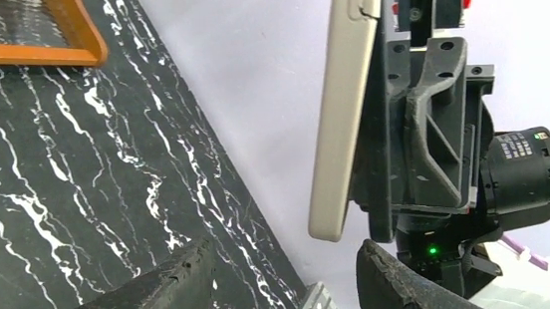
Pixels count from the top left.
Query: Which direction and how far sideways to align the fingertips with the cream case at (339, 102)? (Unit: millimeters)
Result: Right by 17mm
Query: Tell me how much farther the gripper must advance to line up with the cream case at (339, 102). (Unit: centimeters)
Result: 2.2cm
